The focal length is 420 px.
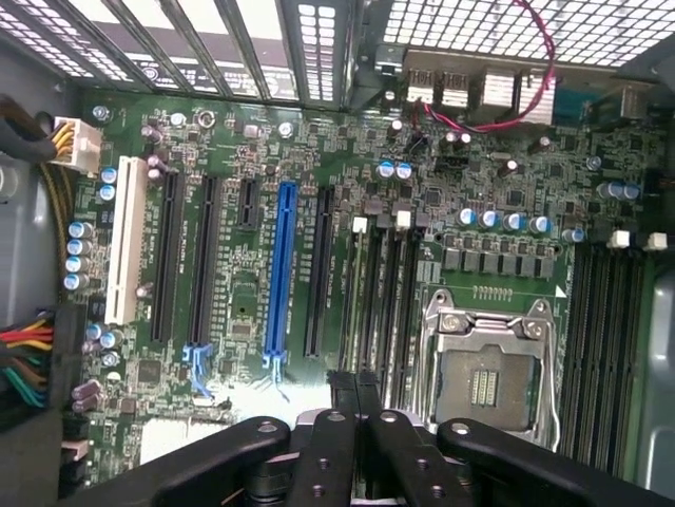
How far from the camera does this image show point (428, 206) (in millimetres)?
228

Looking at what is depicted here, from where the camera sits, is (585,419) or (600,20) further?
(585,419)

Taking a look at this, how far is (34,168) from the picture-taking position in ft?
0.655

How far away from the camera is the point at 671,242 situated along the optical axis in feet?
0.733

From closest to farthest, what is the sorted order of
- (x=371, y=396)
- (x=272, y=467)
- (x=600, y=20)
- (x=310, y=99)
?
(x=272, y=467) < (x=371, y=396) < (x=600, y=20) < (x=310, y=99)

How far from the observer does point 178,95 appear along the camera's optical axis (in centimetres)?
22.5

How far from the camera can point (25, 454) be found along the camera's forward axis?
0.179 m

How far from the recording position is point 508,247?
0.752 ft

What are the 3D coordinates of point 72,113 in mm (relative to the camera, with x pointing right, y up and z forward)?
(-143, 78, 222)

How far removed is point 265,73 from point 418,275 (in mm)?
128

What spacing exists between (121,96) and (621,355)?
31.0 cm

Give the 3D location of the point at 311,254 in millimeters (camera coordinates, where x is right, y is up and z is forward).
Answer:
(-14, 2, 227)

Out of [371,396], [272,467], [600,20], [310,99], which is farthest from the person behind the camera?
[310,99]

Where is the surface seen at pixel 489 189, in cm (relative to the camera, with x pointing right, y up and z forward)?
(8.5, 3.8, 22.9)

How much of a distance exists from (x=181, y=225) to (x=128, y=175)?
0.036 metres

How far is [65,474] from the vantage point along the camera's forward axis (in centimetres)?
21.6

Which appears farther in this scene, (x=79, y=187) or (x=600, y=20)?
(x=79, y=187)

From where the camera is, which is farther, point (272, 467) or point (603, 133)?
point (603, 133)

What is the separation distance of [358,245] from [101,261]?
14.0 centimetres

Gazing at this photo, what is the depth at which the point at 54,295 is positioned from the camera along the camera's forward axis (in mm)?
220

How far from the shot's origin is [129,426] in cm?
22.6

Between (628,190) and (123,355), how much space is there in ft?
0.945

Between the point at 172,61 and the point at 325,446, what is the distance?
0.177 meters
